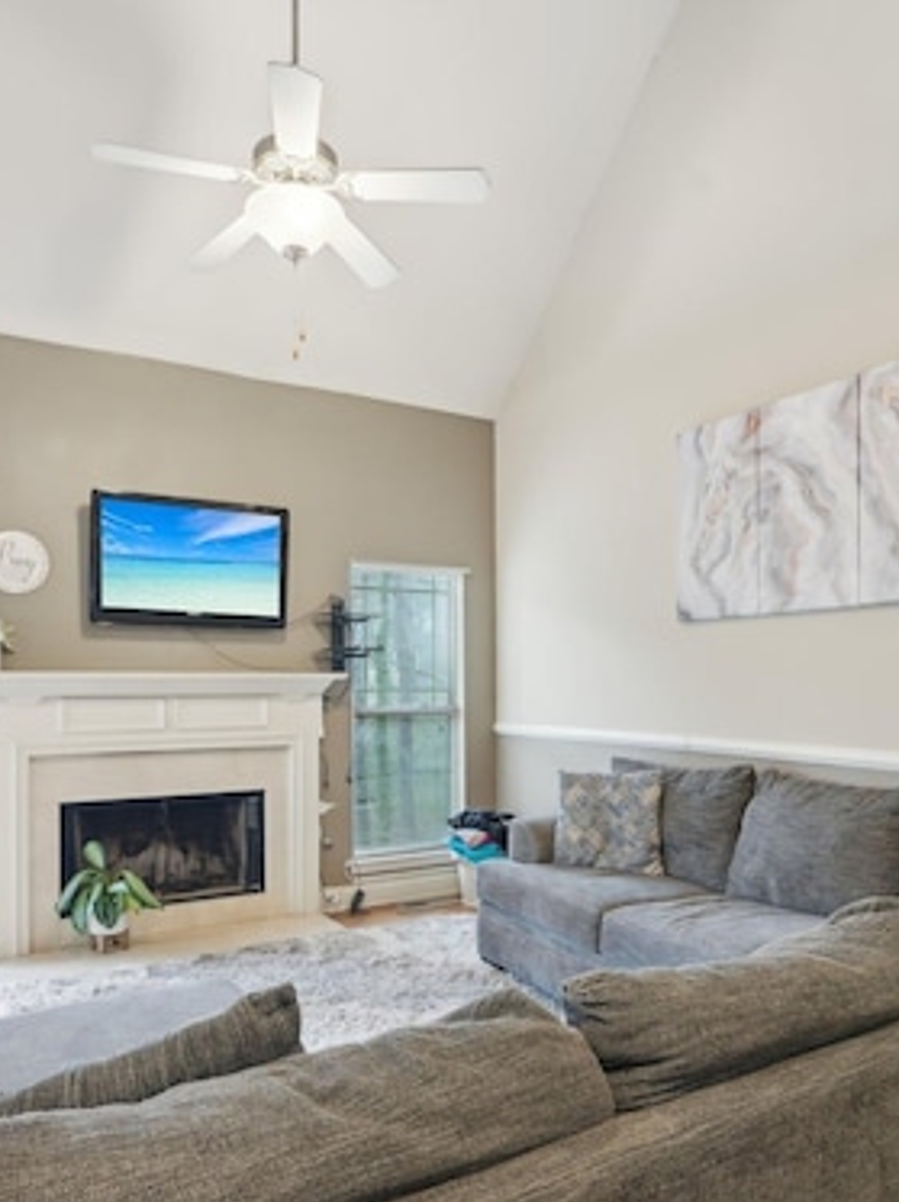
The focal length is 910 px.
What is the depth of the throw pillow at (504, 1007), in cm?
123.2
